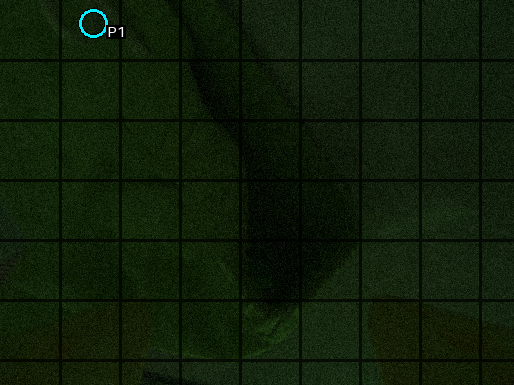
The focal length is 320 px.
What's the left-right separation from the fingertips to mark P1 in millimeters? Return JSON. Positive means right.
{"right_mm": -63}
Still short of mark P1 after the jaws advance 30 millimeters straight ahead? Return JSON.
{"result": true}
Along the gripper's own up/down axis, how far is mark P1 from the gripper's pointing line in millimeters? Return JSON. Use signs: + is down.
{"down_mm": -78}
